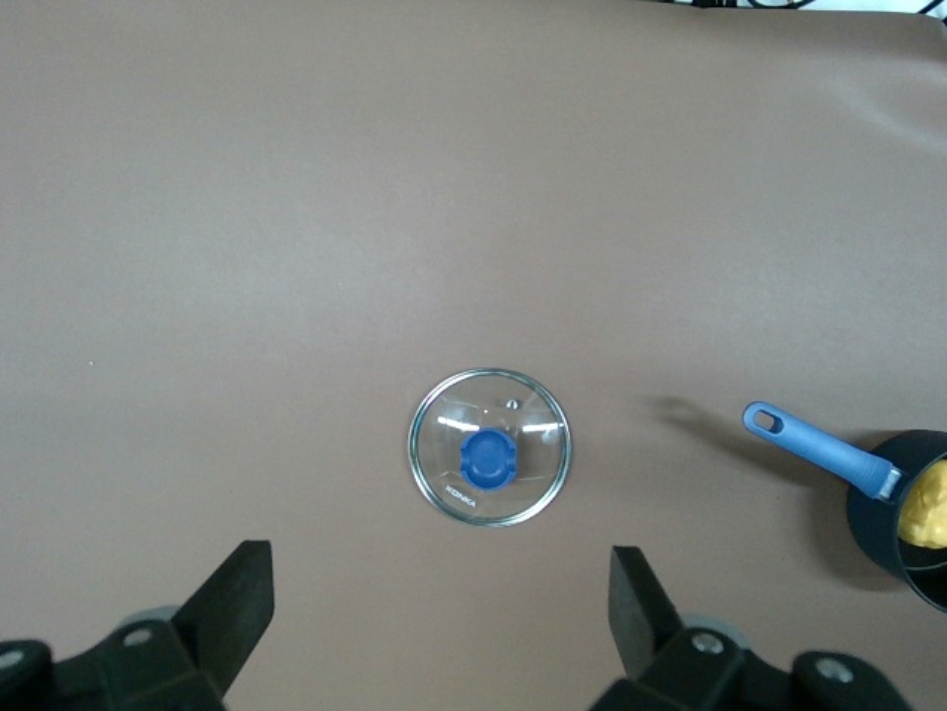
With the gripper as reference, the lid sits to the right.
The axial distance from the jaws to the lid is 397 mm.
